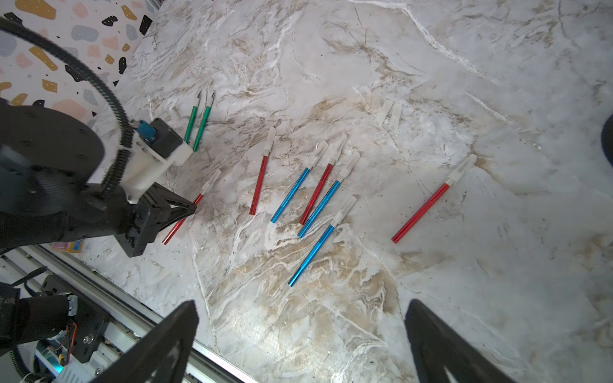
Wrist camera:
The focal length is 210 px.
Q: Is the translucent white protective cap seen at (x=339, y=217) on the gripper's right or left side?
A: right
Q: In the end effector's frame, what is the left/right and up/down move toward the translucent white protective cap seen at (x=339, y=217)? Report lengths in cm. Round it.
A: right 5cm, down 7cm
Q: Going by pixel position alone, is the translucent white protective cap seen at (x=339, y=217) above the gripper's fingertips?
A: yes
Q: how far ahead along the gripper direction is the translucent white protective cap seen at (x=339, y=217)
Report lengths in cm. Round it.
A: 18cm
